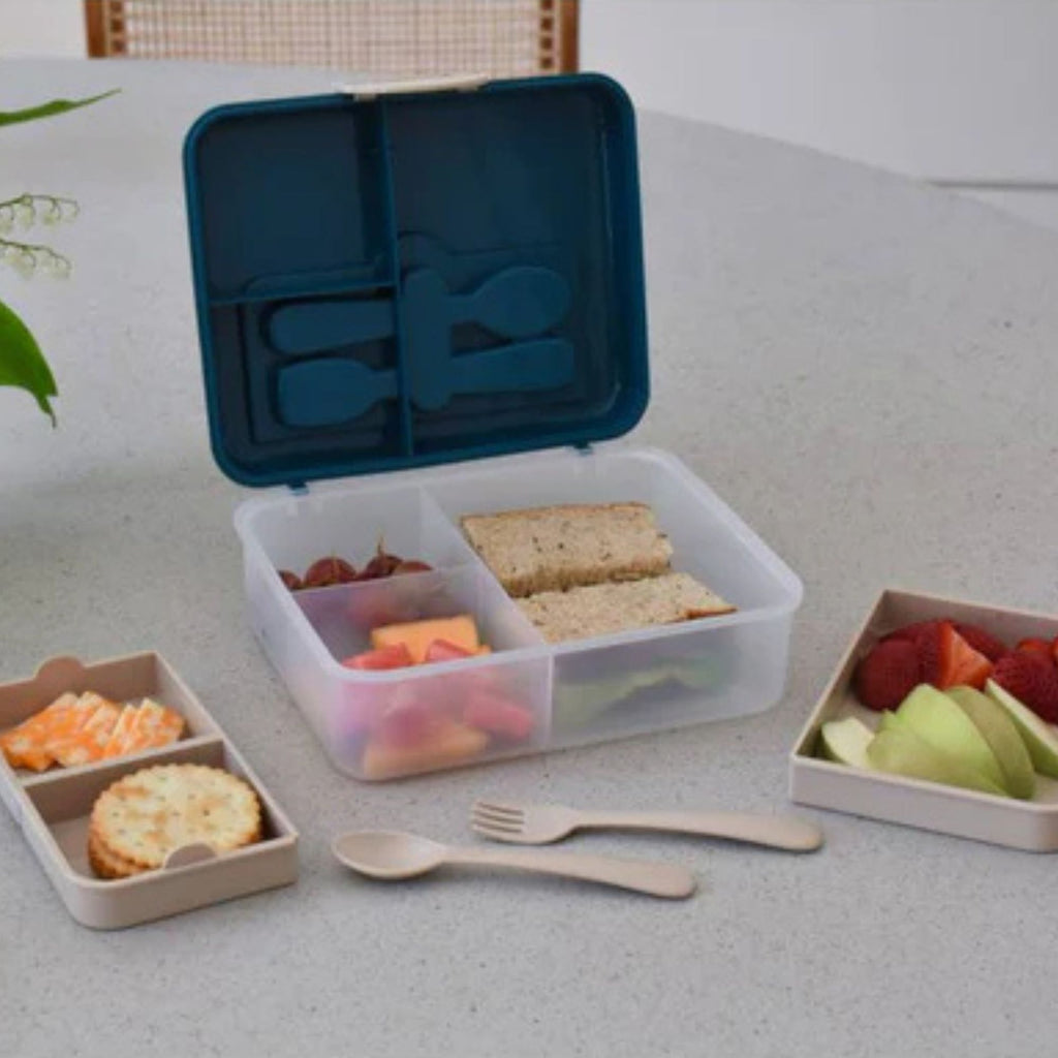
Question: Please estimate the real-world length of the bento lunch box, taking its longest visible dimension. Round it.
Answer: 1 ft or so.

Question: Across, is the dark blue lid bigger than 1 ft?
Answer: no

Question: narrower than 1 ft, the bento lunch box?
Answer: yes

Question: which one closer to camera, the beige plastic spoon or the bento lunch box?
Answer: The beige plastic spoon is closest.

